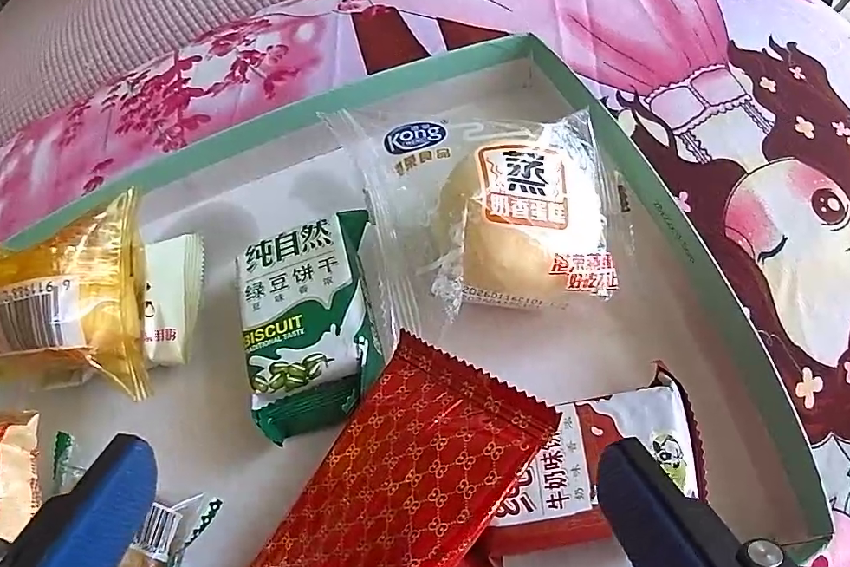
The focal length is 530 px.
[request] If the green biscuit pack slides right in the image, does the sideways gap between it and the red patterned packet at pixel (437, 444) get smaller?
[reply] yes
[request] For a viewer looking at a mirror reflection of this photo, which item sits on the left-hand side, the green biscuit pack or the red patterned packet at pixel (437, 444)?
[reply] the red patterned packet
